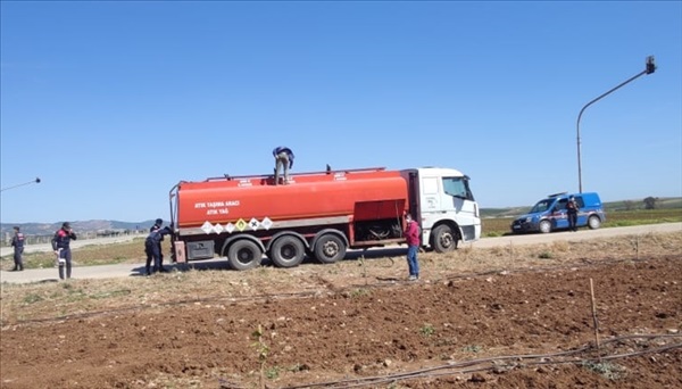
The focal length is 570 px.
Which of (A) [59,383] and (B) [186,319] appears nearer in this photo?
(A) [59,383]

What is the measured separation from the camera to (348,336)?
8.55 meters

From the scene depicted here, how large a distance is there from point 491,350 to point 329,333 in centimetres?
256

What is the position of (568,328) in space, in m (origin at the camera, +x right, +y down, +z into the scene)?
(3.26, 1.91, 8.20)

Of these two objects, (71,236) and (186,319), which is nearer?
(186,319)

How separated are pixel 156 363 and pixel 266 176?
1153 centimetres

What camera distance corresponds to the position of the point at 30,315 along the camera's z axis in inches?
492

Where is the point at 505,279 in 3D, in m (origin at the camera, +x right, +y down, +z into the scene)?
(3.76, 1.94, 13.12)

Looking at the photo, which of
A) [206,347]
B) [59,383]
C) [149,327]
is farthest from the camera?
[149,327]

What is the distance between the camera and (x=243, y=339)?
29.0 feet

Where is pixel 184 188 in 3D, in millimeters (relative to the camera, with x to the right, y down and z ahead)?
(-4937, -197, 18109)

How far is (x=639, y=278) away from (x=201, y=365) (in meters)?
9.43

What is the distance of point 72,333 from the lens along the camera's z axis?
1019 centimetres

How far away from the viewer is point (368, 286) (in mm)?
13203

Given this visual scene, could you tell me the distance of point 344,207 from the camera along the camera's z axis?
18594 mm

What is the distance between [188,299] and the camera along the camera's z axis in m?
12.9

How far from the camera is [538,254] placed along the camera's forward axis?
708 inches

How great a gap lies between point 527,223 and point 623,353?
23.7 metres

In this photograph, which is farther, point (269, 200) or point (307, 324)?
point (269, 200)

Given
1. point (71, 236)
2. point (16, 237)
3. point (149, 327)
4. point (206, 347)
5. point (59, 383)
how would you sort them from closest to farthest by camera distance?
point (59, 383), point (206, 347), point (149, 327), point (71, 236), point (16, 237)

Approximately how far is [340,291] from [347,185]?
6538 millimetres

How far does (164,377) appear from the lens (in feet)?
23.6

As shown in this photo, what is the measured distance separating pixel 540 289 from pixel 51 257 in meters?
31.1
